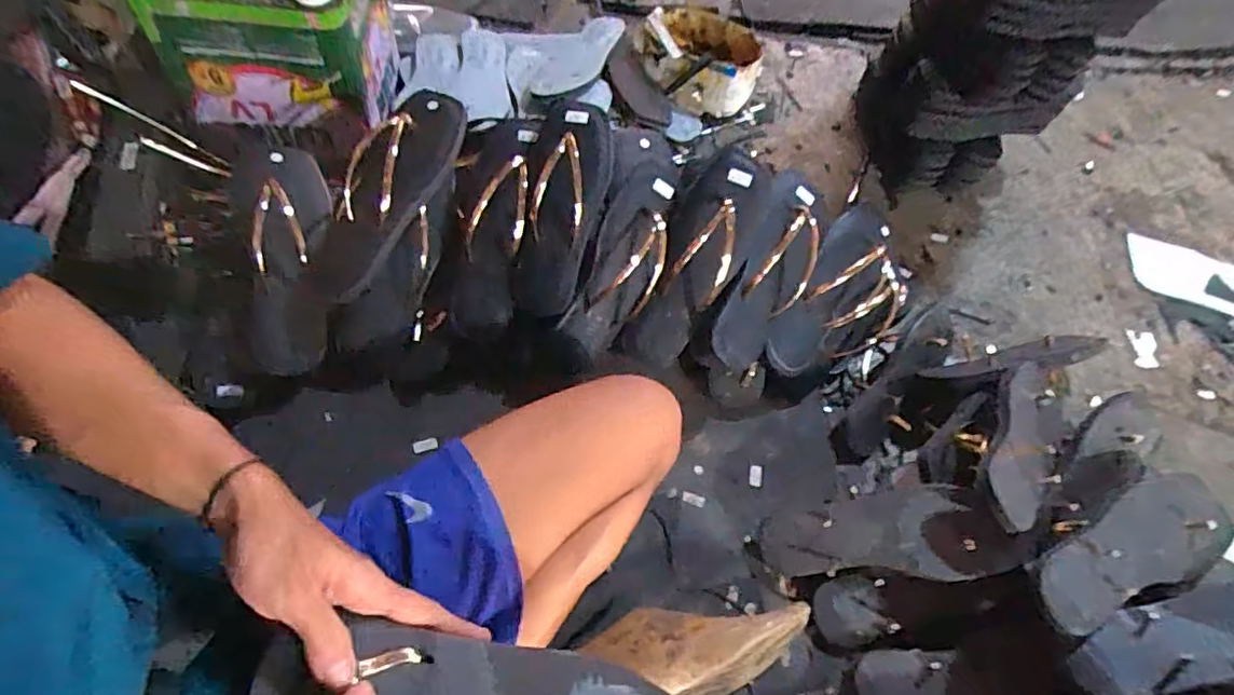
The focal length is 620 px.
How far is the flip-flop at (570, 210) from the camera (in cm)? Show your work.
Endpoints: (579, 101), (547, 319)
Actual span ≈ 24.1 cm
Apparent span = √((579 − 547)² + (319 − 101)²) = 220 px
Distance = focal length × actual span / apparent span = 620 × 24.1 / 220 = 67.9 cm
